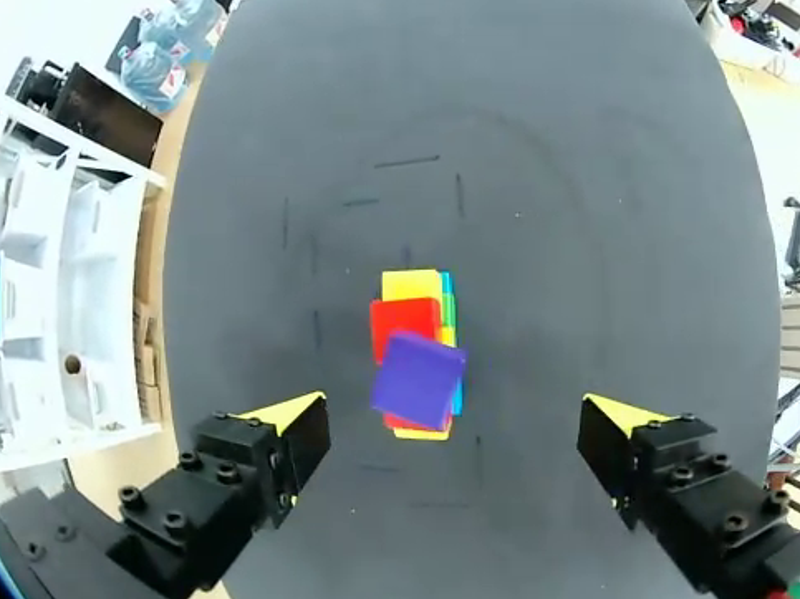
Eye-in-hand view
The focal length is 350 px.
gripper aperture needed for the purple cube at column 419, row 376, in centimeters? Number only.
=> 3.3
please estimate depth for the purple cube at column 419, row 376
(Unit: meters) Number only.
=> 0.143
